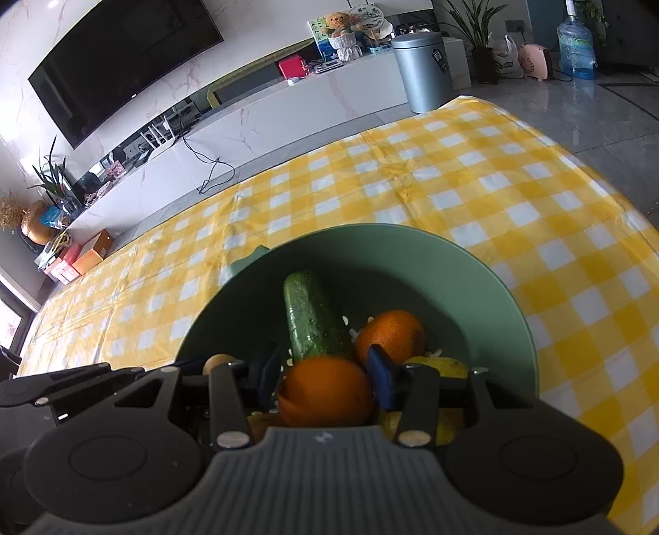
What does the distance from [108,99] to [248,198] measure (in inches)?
66.95

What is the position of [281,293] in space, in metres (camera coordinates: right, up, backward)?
(-0.030, -0.011, -0.210)

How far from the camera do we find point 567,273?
0.190 metres

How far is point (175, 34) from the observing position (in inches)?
43.31

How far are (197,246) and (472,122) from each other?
0.439m

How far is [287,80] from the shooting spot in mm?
1431

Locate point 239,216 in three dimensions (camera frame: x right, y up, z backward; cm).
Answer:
(-12.0, 8.4, -41.3)

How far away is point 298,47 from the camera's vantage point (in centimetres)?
138.8

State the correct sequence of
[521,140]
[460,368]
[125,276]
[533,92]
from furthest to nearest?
[533,92], [125,276], [521,140], [460,368]

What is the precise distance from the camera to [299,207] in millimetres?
376

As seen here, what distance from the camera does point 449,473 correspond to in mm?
45

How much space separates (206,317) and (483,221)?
24.7 centimetres

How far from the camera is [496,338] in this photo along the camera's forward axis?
0.451ft

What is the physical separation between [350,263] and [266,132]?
5.030 feet

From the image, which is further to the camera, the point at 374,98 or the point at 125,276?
the point at 374,98

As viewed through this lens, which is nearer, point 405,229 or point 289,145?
point 405,229

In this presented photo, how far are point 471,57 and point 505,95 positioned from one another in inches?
13.26

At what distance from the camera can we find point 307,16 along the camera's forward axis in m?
1.235

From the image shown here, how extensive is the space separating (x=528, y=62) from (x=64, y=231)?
3324mm

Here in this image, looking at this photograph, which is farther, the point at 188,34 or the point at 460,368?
the point at 188,34

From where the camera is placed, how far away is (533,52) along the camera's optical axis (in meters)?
1.137

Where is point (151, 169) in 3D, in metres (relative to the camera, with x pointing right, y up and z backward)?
(-1.007, 0.622, -1.504)

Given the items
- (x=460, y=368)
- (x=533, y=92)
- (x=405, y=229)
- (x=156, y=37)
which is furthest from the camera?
(x=533, y=92)
